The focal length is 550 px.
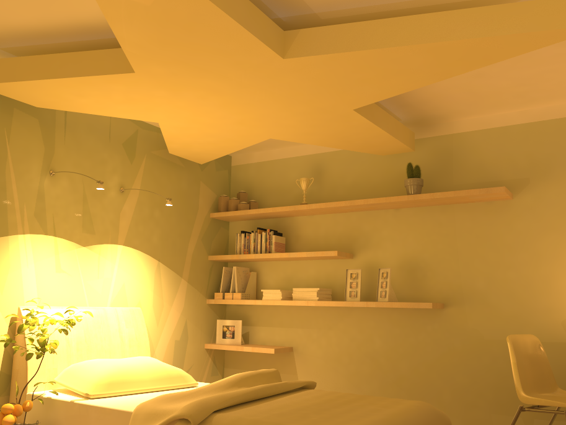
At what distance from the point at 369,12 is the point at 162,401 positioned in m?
2.23

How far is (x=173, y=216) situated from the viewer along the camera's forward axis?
4739 millimetres

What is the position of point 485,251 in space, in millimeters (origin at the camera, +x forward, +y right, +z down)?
(4085, 1504, 290)

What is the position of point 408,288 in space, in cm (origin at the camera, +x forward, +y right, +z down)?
(435, 100, 60)

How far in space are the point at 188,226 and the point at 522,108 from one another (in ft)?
9.41

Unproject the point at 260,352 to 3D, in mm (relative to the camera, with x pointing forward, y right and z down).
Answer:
(4633, -194, 1181)

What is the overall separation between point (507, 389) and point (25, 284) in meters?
3.35

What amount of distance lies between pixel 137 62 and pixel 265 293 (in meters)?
2.45

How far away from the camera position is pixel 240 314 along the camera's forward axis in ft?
16.9

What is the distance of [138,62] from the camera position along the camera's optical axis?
9.32 feet

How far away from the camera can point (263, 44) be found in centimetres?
262

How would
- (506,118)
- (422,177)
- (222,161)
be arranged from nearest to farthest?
(506,118)
(422,177)
(222,161)

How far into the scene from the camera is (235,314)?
5193 millimetres

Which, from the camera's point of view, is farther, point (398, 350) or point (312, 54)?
point (398, 350)

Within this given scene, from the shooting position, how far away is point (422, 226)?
437 centimetres

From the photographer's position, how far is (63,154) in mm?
3841

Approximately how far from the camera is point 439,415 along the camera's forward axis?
9.78 ft

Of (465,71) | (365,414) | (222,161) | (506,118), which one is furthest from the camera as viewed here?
(222,161)

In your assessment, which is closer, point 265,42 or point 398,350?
point 265,42

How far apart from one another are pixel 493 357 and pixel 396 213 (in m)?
1.31

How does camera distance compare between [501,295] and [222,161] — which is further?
[222,161]

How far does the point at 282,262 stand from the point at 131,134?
1726 mm

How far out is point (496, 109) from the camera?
13.4 feet
